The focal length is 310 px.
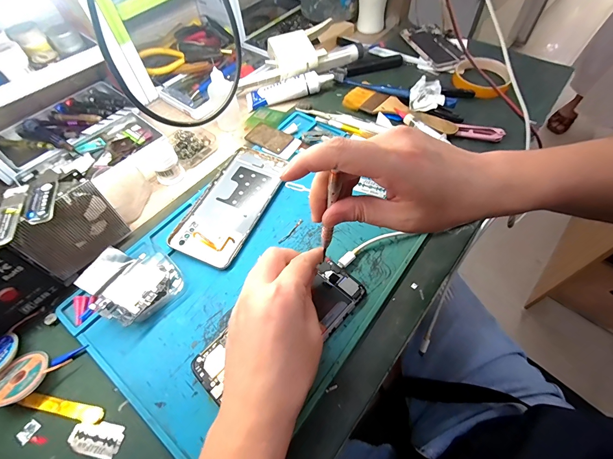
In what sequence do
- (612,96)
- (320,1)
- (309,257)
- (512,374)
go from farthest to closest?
(612,96) → (320,1) → (512,374) → (309,257)

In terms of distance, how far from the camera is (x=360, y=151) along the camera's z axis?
19.1cm

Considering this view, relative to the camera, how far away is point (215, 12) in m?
0.556

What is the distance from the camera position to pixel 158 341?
0.286m

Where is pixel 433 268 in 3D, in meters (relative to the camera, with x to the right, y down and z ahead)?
(0.128, 0.039, 0.315)

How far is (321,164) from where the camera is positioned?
0.653 ft

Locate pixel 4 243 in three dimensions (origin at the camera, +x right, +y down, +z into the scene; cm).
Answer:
(-23.5, 1.1, 24.3)

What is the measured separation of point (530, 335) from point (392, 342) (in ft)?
3.193

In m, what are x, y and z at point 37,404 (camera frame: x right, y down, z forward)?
(-0.224, 0.146, 0.261)

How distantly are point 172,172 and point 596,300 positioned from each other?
3.955 feet

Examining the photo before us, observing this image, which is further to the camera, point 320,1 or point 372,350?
point 320,1

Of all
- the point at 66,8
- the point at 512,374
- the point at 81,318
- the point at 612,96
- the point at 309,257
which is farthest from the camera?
the point at 612,96

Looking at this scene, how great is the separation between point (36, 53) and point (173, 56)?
0.596 feet

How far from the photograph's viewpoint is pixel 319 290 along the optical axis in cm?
29.7

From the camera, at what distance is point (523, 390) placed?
45.7 centimetres

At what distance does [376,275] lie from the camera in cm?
31.2

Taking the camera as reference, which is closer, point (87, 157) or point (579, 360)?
point (87, 157)

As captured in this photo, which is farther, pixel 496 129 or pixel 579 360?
pixel 579 360

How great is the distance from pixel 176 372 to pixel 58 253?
165 mm

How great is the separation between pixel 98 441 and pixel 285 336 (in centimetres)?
18.1

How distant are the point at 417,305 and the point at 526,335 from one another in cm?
94.6

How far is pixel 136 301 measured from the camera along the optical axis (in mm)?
289

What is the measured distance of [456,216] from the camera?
0.707ft
